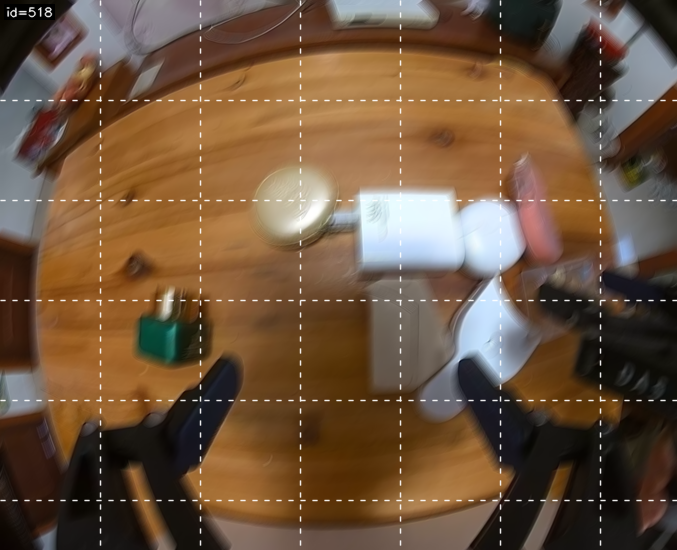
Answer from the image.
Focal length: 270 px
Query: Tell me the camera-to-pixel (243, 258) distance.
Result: 6.6 in or so.
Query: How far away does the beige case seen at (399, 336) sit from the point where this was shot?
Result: Estimated at 5.1 in.
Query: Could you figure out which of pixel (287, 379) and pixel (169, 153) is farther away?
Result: Pixel (169, 153) lies farther out.
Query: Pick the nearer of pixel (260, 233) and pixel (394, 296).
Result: That's pixel (394, 296).
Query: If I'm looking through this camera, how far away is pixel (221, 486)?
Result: About 5.6 in from the camera.
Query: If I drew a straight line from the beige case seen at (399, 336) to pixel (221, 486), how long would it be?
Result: Around 6.8 in.
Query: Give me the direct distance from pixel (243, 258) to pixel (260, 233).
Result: Roughly 0.8 in in a straight line.
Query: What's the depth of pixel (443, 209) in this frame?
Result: Depth: 5.4 in.
